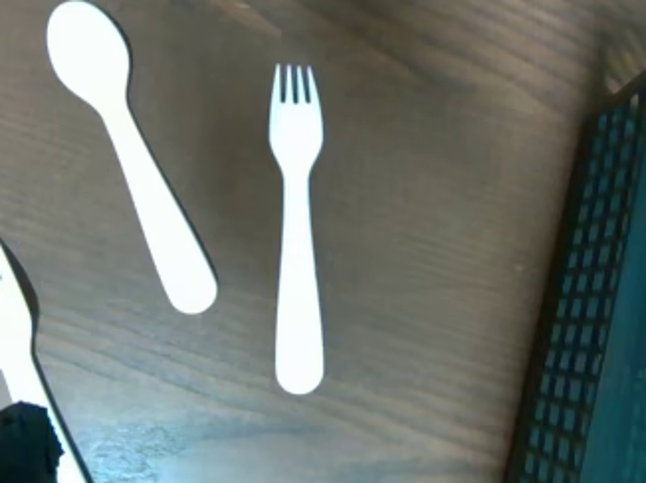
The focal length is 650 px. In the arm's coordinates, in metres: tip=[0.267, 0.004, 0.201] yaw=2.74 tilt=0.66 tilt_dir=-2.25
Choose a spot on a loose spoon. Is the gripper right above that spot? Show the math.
Loose spoon: pixel (125, 153)
Going straight down, the gripper lands at: (253, 360)
Offset right in the picture ~ -0.063 m
Offset up in the picture ~ 0.095 m
Picture right, in the arm's axes = (cos(yaw), sin(yaw)) = (cos(2.74), sin(2.74)) = (-0.920, 0.391)
Picture up, in the arm's axes = (-sin(yaw), cos(yaw)) = (-0.391, -0.920)
Move = offset right * picture right + offset up * picture up = -0.063 * (-0.920, 0.391) + 0.095 * (-0.391, -0.920) = (0.021, -0.112) m
New position = tip + move = (0.267, 0.004) + (0.021, -0.112) = (0.288, -0.108) m
Length of the move = sqrt(0.021**2 + (-0.112)**2) = 0.114 m
Lined up (within 0.02 m)? 0.114 >= 0.02, so no
